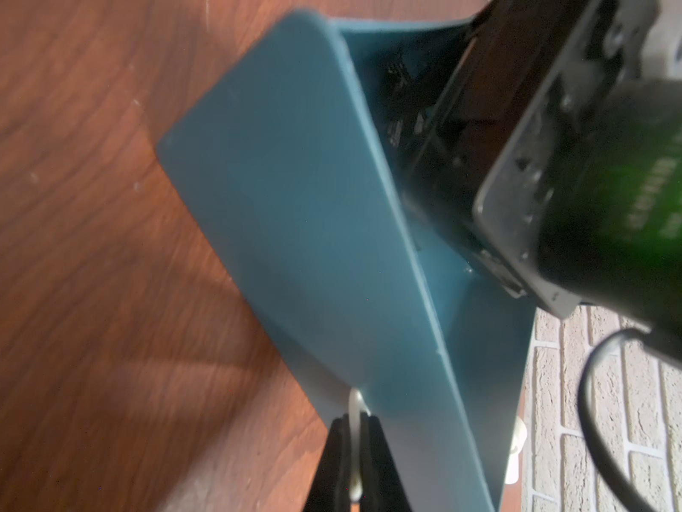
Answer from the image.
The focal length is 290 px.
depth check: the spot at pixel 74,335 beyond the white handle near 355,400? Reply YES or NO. NO.
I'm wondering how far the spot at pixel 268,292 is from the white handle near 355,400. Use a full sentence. Between the white handle near 355,400 and the spot at pixel 268,292, the distance is 0.042 m.
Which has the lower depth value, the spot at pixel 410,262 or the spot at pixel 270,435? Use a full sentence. In this photo, of the spot at pixel 410,262 and the spot at pixel 270,435, the one closer to the camera is the spot at pixel 410,262.
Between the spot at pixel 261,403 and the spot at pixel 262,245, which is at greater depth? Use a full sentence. Of the two, the spot at pixel 261,403 and the spot at pixel 262,245, the farther is the spot at pixel 261,403.
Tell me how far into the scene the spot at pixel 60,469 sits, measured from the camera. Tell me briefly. The spot at pixel 60,469 sits 0.066 m from the camera.
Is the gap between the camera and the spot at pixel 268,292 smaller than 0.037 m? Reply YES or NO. NO.
